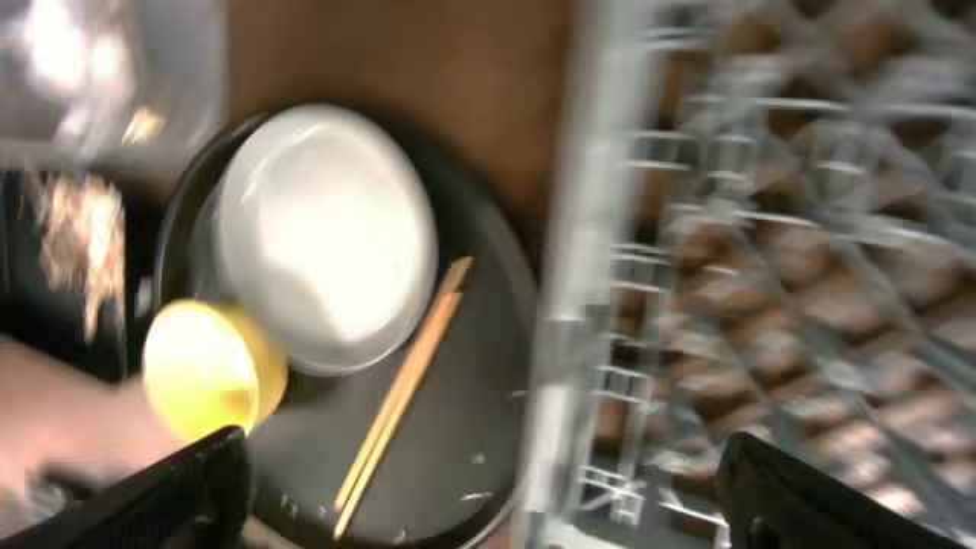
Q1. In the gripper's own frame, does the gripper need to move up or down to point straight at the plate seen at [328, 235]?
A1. down

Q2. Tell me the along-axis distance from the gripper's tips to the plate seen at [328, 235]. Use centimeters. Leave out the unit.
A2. 27.8

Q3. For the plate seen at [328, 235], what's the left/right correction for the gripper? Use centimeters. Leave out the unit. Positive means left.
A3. +11.9

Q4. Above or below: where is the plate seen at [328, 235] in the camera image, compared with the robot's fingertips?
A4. above

